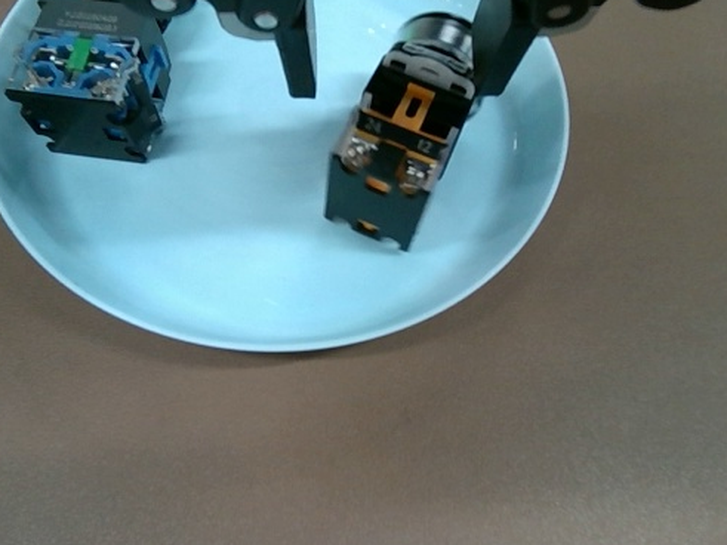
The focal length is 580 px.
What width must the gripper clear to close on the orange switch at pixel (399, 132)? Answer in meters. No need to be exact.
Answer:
For the orange switch at pixel (399, 132), the width is 0.03 m.
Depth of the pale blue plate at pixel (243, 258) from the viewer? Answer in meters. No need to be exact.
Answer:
The camera is separated from the pale blue plate at pixel (243, 258) by 0.17 m.
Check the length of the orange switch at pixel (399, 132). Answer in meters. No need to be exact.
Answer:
The longest measurement of the orange switch at pixel (399, 132) is around 0.07 m.
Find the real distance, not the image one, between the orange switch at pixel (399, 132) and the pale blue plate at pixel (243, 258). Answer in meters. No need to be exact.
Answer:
The Euclidean distance from the orange switch at pixel (399, 132) to the pale blue plate at pixel (243, 258) measures 0.06 m.
